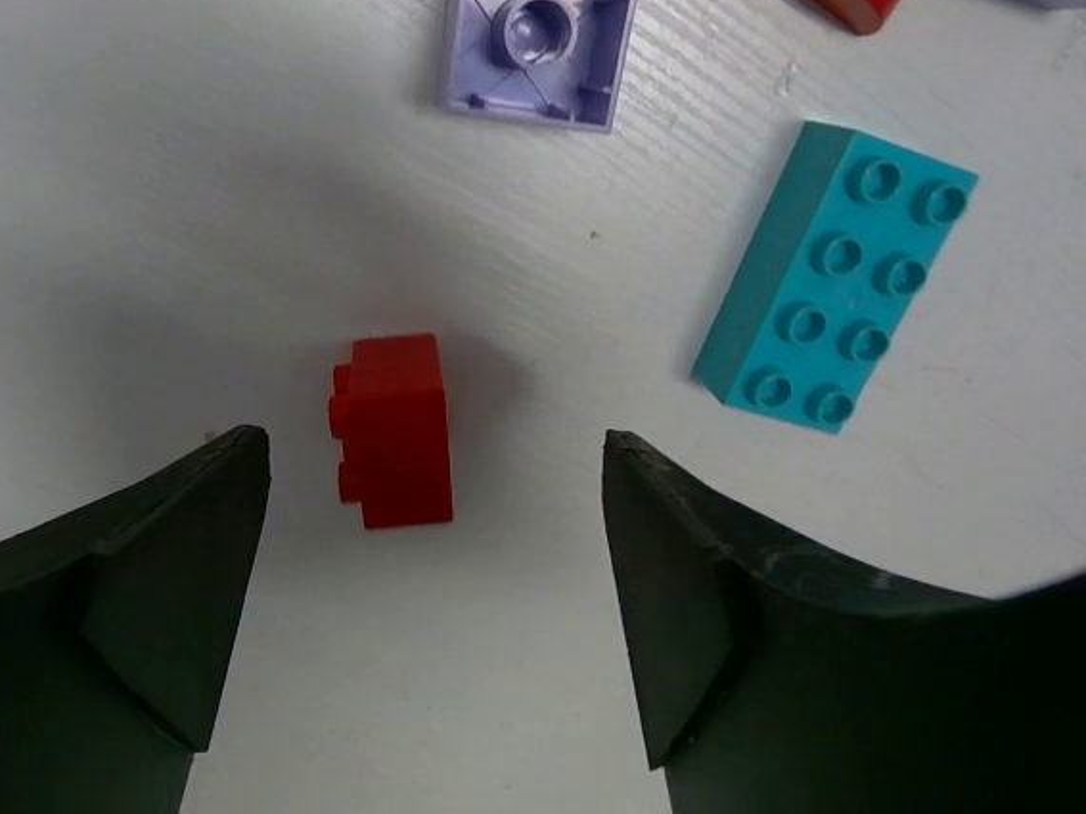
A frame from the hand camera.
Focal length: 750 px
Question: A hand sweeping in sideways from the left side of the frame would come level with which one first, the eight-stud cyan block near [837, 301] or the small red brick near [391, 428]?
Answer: the small red brick

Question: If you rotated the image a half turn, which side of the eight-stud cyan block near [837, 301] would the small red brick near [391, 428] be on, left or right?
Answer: right

